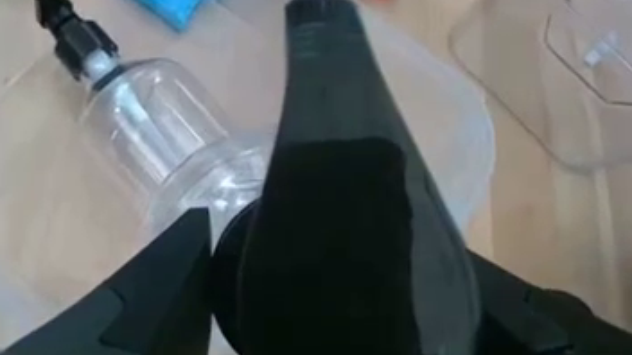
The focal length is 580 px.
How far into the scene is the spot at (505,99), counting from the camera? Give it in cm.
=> about 44.7 centimeters
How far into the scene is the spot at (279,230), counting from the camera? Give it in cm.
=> about 6.6 centimeters
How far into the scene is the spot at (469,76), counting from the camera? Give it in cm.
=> about 45.3 centimeters
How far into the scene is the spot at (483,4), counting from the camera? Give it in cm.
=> about 41.9 centimeters
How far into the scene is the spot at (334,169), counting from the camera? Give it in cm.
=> about 6.6 centimeters
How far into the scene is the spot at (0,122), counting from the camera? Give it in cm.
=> about 32.6 centimeters
